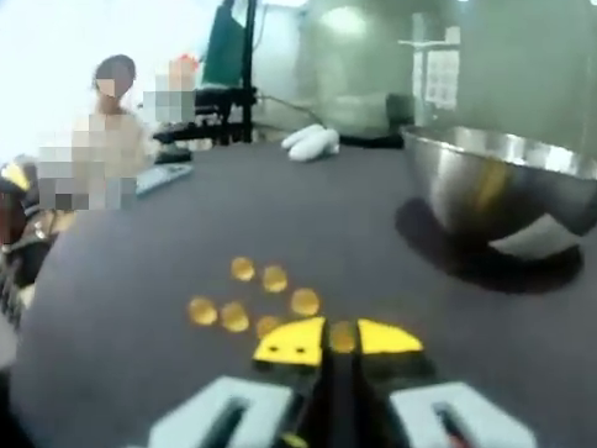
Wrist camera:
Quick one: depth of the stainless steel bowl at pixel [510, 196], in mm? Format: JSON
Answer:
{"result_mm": 103}
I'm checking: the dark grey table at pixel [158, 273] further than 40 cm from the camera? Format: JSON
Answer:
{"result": false}
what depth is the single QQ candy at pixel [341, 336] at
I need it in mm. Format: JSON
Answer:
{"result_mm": 125}
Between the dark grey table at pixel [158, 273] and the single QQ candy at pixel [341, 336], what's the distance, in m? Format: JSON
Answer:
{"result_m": 0.137}
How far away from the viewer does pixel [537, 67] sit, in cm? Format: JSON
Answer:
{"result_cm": 25.3}
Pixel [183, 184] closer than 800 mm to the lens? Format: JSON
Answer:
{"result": true}
